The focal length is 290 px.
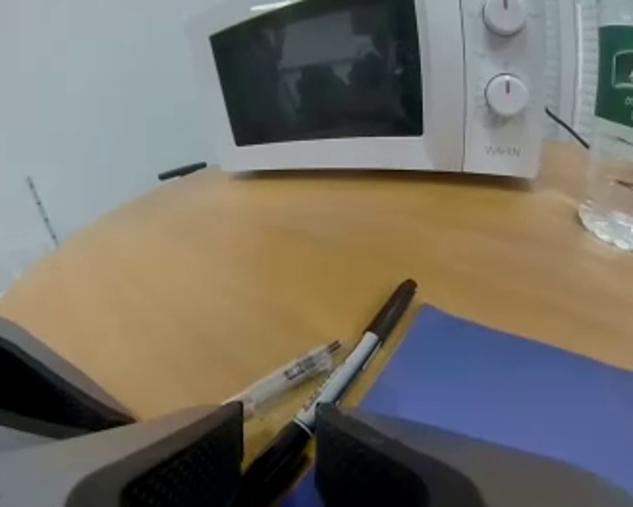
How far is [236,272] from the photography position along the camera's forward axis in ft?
0.74

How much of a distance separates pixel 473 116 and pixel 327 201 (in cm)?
17.6

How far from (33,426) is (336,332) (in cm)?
14.3

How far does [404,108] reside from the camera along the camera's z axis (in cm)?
28.9

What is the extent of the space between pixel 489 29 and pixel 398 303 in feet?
0.86

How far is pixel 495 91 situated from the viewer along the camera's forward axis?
229 mm

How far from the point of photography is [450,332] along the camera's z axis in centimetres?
14.5

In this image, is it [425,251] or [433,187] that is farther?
[433,187]

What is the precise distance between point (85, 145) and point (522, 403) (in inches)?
65.50

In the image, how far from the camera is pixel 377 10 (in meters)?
0.24

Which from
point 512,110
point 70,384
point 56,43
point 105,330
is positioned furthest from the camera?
point 56,43

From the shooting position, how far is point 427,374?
0.13 metres

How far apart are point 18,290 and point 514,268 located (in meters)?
0.53

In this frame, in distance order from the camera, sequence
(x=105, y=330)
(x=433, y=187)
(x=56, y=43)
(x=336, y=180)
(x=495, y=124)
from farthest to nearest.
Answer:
(x=56, y=43) > (x=336, y=180) > (x=433, y=187) > (x=495, y=124) > (x=105, y=330)

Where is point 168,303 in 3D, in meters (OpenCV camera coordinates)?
(-0.112, 0.038, 0.202)

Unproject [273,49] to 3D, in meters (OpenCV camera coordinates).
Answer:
(-0.047, -0.247, 0.306)

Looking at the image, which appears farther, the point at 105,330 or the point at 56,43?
the point at 56,43

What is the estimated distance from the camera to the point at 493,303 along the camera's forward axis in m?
0.16

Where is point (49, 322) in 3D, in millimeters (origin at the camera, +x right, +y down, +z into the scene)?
(-241, 64, 197)

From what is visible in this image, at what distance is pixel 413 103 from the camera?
0.923 ft

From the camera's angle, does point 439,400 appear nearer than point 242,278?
Yes

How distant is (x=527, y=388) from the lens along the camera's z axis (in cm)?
10.9

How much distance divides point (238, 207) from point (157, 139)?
49.58 inches
